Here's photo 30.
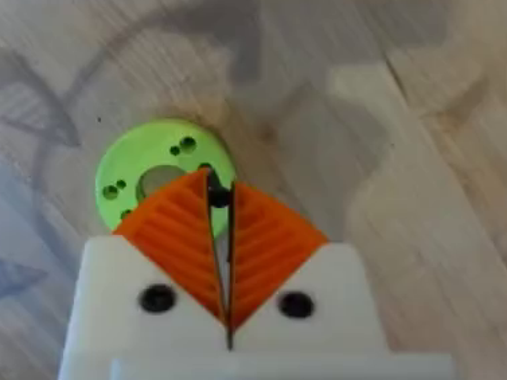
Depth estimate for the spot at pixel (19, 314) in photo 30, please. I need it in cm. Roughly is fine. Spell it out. Thirty-four centimetres.
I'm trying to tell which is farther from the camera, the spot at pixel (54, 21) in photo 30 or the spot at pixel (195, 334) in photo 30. The spot at pixel (54, 21) in photo 30.
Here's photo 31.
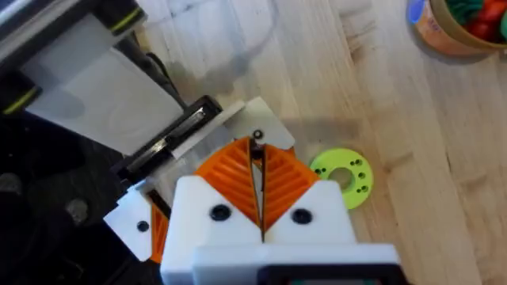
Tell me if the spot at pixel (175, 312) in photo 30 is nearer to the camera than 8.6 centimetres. No.
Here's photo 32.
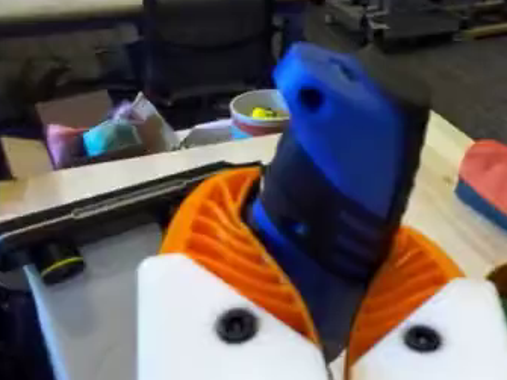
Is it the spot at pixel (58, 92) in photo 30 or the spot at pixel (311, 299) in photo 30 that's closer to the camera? The spot at pixel (311, 299) in photo 30.
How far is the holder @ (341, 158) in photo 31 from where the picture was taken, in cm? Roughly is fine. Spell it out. Forty centimetres.
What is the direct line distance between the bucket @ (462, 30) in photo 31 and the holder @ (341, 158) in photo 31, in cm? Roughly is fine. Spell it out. Twenty centimetres.
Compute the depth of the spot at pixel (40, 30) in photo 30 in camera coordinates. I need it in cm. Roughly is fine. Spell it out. Twenty-eight centimetres.
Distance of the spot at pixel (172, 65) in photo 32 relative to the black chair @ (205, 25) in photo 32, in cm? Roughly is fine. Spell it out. Eighteen centimetres.
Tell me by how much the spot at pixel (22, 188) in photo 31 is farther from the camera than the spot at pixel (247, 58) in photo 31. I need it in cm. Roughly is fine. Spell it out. Ninety-three centimetres.
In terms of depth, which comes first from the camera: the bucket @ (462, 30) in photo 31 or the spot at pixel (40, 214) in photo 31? The bucket @ (462, 30) in photo 31.
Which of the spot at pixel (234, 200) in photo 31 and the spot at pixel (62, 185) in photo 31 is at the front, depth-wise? The spot at pixel (234, 200) in photo 31.
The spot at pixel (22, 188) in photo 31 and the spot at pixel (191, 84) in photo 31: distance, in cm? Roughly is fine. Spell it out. One hundred thirty-nine centimetres.
